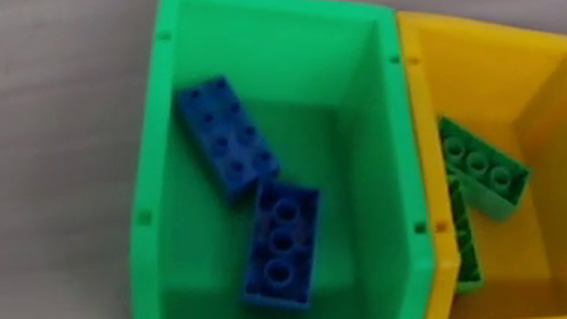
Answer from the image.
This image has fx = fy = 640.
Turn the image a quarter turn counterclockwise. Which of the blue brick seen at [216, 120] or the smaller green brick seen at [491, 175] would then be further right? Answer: the smaller green brick
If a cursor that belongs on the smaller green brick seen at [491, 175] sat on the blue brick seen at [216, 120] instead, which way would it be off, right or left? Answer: left
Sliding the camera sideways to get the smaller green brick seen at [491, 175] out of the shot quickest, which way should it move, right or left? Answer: left
